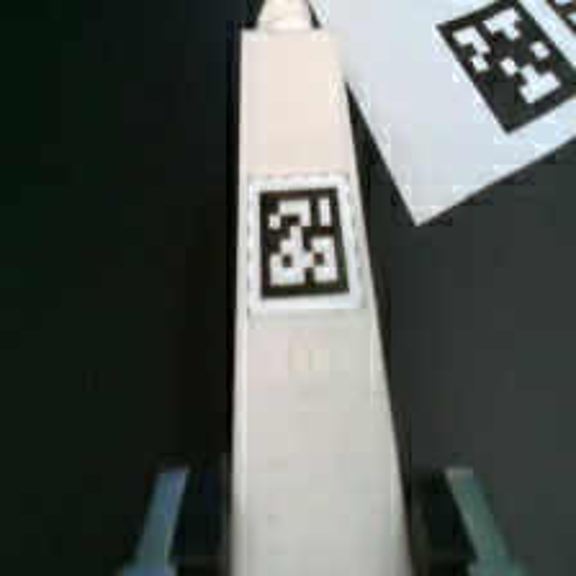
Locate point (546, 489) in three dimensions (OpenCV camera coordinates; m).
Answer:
(0.069, 0.031, 0.110)

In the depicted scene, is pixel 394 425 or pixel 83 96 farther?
pixel 83 96

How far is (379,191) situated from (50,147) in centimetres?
12.2

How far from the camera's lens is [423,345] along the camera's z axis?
0.126 metres

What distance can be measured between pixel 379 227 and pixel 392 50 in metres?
0.065

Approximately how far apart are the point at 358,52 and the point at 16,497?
0.510 feet

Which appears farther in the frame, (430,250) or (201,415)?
(430,250)

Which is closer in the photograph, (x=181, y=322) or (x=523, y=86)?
(x=181, y=322)

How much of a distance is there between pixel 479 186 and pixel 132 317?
0.125 m

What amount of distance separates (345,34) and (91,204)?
11.6 cm

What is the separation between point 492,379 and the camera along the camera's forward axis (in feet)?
0.401

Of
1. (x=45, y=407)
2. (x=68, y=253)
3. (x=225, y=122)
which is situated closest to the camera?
(x=45, y=407)

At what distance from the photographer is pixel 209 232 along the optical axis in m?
0.139

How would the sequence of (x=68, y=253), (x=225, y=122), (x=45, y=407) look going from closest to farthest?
(x=45, y=407) → (x=68, y=253) → (x=225, y=122)

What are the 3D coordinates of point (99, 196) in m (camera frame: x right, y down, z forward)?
(-0.068, -0.017, 0.143)

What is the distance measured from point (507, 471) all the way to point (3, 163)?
0.577 feet

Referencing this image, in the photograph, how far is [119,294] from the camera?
12.8 centimetres

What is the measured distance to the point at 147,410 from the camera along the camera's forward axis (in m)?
0.113

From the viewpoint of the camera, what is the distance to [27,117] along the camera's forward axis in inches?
6.20

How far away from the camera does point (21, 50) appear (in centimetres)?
17.3

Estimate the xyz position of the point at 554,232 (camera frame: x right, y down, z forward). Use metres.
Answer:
(0.094, -0.010, 0.146)

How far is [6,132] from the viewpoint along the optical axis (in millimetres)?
154

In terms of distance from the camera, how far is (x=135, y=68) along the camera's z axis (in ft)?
0.564
